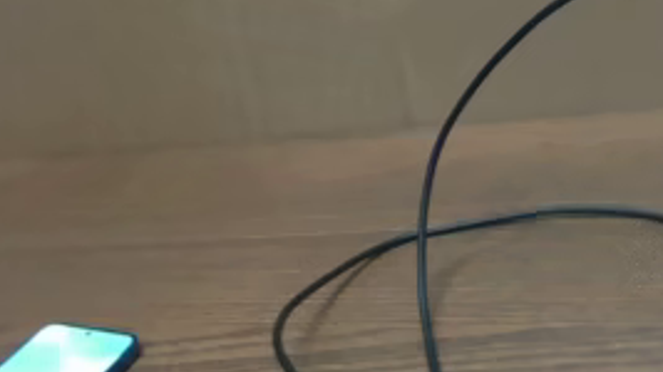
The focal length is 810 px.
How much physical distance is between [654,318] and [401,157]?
265 mm

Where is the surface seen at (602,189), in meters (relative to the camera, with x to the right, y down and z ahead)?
(0.174, 0.002, 0.512)

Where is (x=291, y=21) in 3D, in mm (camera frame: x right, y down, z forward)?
(-32, -136, 655)

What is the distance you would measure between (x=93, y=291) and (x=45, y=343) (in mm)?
64

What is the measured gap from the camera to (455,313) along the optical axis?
437mm

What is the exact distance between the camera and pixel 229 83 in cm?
69.9

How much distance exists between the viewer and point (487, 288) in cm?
45.0

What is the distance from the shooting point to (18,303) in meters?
0.552

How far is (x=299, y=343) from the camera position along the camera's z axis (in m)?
0.447

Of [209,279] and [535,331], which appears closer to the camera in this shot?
[535,331]

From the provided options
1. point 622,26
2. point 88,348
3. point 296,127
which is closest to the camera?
point 88,348

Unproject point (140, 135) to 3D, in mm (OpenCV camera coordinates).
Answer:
(-175, -48, 753)

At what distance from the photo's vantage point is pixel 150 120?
74.1 centimetres

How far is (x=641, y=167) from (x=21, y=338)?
0.409 metres

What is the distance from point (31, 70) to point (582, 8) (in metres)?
0.498

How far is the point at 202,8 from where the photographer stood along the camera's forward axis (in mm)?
674

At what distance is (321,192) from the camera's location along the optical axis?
0.601 metres

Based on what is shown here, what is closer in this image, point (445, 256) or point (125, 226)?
point (445, 256)

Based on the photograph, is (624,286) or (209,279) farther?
(209,279)

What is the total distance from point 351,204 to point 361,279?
9.5 centimetres

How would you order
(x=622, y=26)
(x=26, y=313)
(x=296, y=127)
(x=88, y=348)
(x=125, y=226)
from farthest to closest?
(x=296, y=127) → (x=125, y=226) → (x=622, y=26) → (x=26, y=313) → (x=88, y=348)

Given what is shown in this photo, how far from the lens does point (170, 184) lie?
26.45 inches

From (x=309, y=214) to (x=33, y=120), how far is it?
1.153 ft
